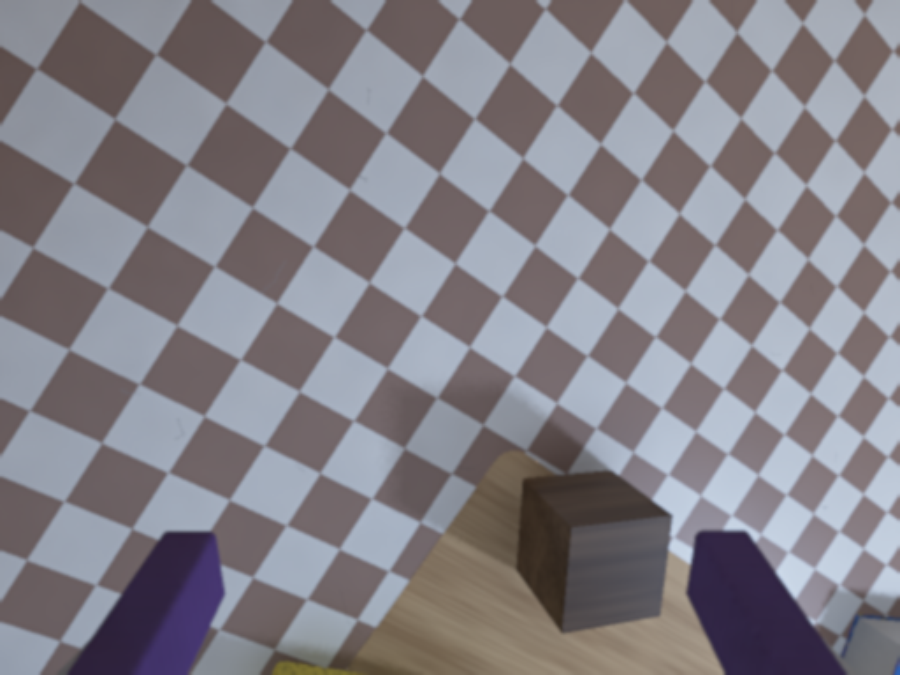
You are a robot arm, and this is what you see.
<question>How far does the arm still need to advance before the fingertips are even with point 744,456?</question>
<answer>0.177 m</answer>
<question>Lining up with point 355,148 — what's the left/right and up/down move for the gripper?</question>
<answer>0.035 m to the left / 0.063 m up</answer>
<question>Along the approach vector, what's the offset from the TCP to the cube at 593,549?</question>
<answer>0.101 m</answer>
